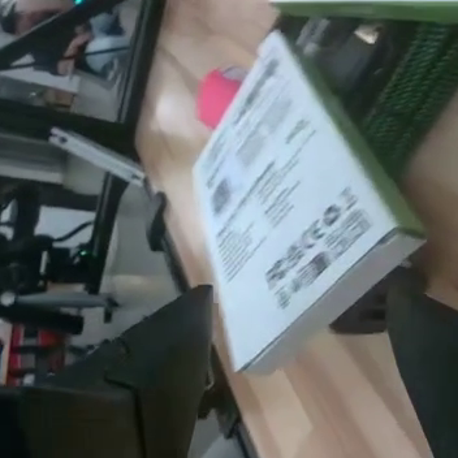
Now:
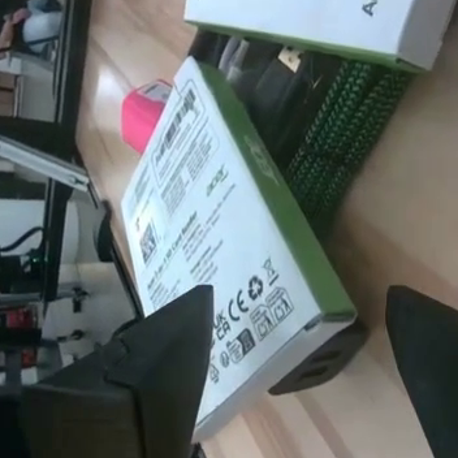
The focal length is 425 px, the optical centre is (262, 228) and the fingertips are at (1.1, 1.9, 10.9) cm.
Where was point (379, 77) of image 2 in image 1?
[453, 40]
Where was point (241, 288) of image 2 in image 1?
[317, 218]
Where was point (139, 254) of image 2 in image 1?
[209, 210]
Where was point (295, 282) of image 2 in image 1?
[373, 203]
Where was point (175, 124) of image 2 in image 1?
[256, 89]
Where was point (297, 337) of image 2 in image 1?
[371, 252]
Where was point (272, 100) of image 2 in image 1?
[347, 71]
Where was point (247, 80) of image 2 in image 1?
[323, 55]
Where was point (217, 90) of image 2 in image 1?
[300, 55]
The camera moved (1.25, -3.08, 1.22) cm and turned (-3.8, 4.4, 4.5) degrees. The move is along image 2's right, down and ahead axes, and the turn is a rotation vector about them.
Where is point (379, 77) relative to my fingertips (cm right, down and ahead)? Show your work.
Same point in image 1: (453, 40)
Lens distortion: small
Corrected for the turn = (453, 40) rotated by (3.8, -4.4, -4.5) degrees = (404, -2)
Parallax in y = -2 - 77 = -79 px
Pixels from centre = -2 - 228 = -230 px
Depth = (focal length * move down - pixels from centre * move ahead) / parallax = (425 * (-3.08) - (-230) * 1.22) / (-79) = (-1309 - (-280.6)) / (-79) = -1028.4 / (-79) = 13.0 cm
Right of the camera = (x - centre x) * depth / focal length = (379 - 262) * 13.0 / 425 = 3.6 cm
Down from the camera = (y - centre y) * depth / focal length = (77 - 228) * 13.0 / 425 = -4.6 cm
From the fingertips = (right, down, depth) - fingertips = (3.6, -4.6, 13.0) - (1.1, 1.9, 10.9) = (2.5, -6.5, 2.1) cm
Would closing now pinch that exact spot? no
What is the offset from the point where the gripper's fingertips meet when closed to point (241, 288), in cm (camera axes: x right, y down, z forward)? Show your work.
Same point in image 1: (317, 218)
Lens distortion: small
Corrected for the turn = (317, 218) rotated by (3.8, -4.4, -4.5) degrees = (282, 187)
Parallax in y = 187 - 288 = -101 px
Pixels from centre = 187 - 228 = -41 px
Depth = (focal length * move down - pixels from centre * move ahead) / parallax = (425 * (-3.08) - (-41) * 1.22) / (-101) = (-1309 - (-50.02)) / (-101) = -1258.98 / (-101) = 12.5 cm
Right of the camera = (x - centre x) * depth / focal length = (241 - 262) * 12.5 / 425 = -0.6 cm
Down from the camera = (y - centre y) * depth / focal length = (288 - 228) * 12.5 / 425 = 1.8 cm
From the fingertips = (right, down, depth) - fingertips = (-0.6, 1.8, 12.5) - (1.1, 1.9, 10.9) = (-1.7, -0.1, 1.6) cm
Would closing now pinch that exact spot? no
